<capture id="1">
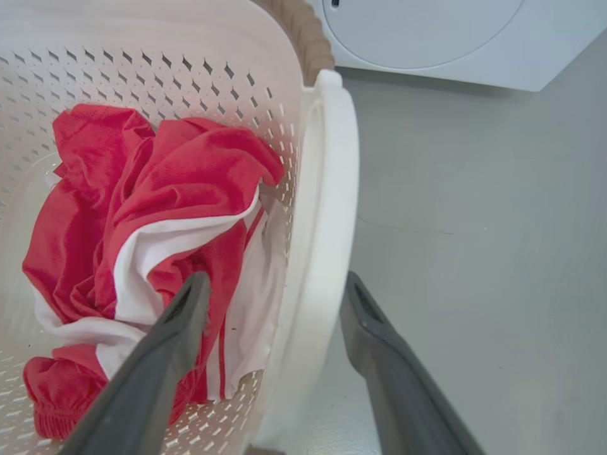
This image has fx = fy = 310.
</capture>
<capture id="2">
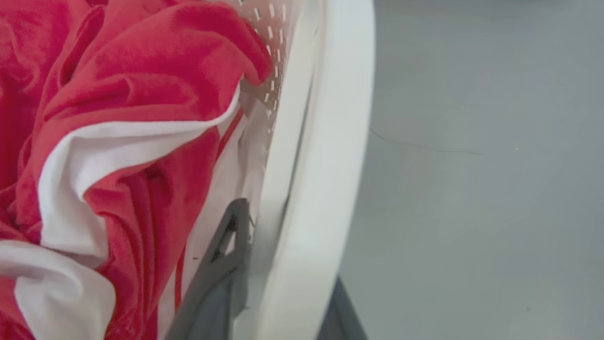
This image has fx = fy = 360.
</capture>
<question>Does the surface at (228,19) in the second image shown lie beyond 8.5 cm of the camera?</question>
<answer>yep</answer>
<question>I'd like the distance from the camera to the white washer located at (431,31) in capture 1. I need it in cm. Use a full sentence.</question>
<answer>From where the picture was taken, the white washer located at (431,31) in capture 1 is about 19.0 cm away.</answer>
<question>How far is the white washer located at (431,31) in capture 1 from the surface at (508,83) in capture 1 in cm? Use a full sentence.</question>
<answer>A string stretched from the white washer located at (431,31) in capture 1 to the surface at (508,83) in capture 1 would measure 7.4 cm.</answer>
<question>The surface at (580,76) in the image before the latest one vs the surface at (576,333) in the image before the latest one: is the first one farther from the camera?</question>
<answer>yep</answer>
